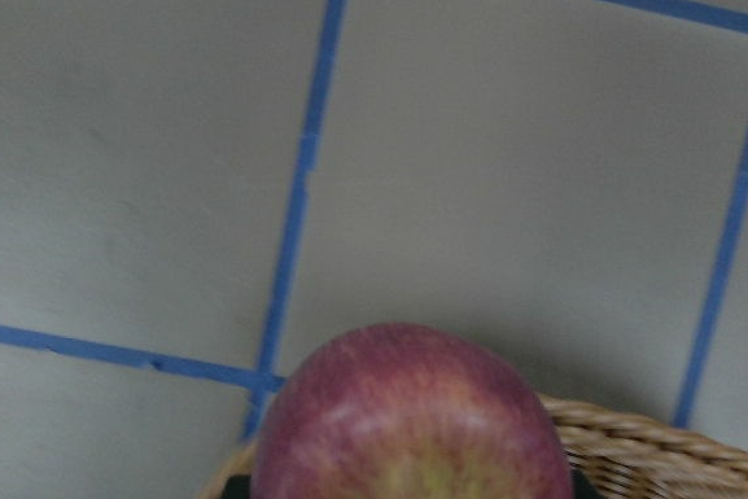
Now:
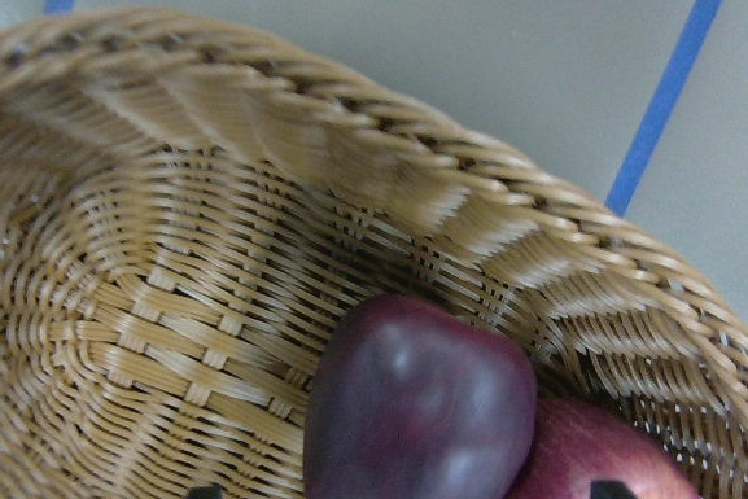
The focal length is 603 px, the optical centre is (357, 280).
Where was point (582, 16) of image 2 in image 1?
[641, 265]
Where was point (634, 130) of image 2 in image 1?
[694, 332]
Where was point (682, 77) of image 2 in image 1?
[720, 289]
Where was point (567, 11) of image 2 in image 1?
[630, 264]
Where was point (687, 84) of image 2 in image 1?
[724, 293]
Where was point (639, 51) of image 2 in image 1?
[686, 279]
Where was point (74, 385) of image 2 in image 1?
out of view
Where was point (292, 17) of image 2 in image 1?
[439, 308]
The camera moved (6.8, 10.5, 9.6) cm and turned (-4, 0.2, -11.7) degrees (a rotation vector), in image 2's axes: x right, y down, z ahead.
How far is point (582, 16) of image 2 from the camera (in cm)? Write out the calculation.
In image 1: (641, 265)
Lens distortion: small
With the camera's turn undone = (641, 265) rotated by (4, -0.2, 11.7) degrees = (640, 281)
Shift in y = 281 − 16 = 265 px
Pixels from centre = 281 − 280 = 1 px
Depth = (focal length × move down − pixels from centre × move ahead) / shift = (603 × 10.5 − 1 × 9.6) / 265 = (6331.5 − 9.6) / 265 = 6321.9 / 265 = 23.9 cm
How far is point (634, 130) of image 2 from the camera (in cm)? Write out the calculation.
In image 1: (694, 332)
Lens distortion: small
With the camera's turn undone = (694, 332) rotated by (4, -0.2, 11.7) degrees = (676, 356)
Shift in y = 356 − 130 = 226 px
Pixels from centre = 356 − 280 = 76 px
Depth = (focal length × move down − pixels from centre × move ahead) / shift = (603 × 10.5 − 76 × 9.6) / 226 = (6331.5 − 729.6) / 226 = 5601.9 / 226 = 24.8 cm
